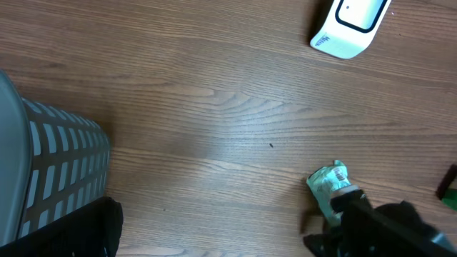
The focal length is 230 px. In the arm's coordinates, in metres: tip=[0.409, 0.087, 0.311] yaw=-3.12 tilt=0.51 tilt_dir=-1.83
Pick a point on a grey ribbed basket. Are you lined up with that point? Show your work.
Grey ribbed basket: at (66, 174)
Going straight down, the gripper lands at: (202, 153)
Offset right in the image ≈ -0.132 m
Offset up in the image ≈ -0.006 m
Image right, in the arm's axes = (cos(yaw), sin(yaw)) = (cos(-3.12), sin(-3.12)) = (-1.000, -0.022)
Image up, in the arm's axes = (-sin(yaw), cos(yaw)) = (0.022, -1.000)
Move = offset right × image right + offset up × image up = -0.132 × (-1.000, -0.022) + (-0.006) × (0.022, -1.000) = (0.132, 0.009) m
New position = tip + move = (0.409, 0.087) + (0.132, 0.009) = (0.541, 0.096) m
Distance to move = √(0.132² + 0.009²) = 0.132 m
Lined up (within 0.02 m)? 0.132 ≥ 0.02, so no
